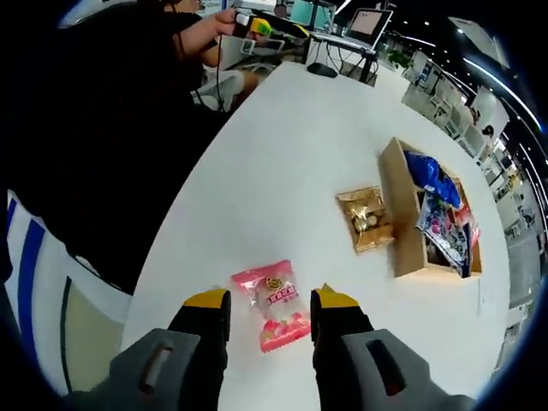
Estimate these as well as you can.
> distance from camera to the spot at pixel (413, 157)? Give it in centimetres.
18.2 centimetres
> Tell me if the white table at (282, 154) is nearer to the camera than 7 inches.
no
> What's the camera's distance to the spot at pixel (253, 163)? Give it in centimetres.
21.1 centimetres
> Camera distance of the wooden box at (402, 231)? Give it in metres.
0.166 metres
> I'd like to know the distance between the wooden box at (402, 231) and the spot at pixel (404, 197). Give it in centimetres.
4.3 centimetres
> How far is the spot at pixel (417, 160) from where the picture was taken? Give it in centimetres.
17.1 centimetres
